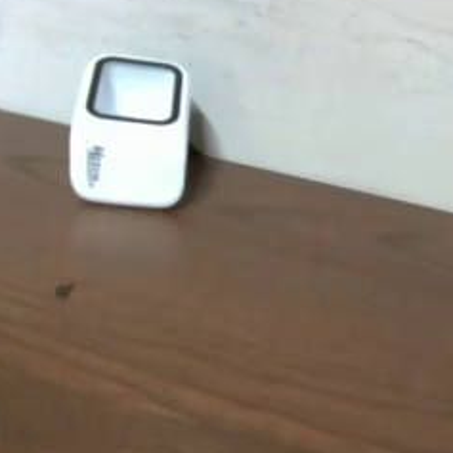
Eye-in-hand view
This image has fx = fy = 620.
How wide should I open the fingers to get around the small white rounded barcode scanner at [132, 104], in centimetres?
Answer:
About 8.6 centimetres across.
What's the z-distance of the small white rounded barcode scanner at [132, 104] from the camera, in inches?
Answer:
19.4 inches or so.
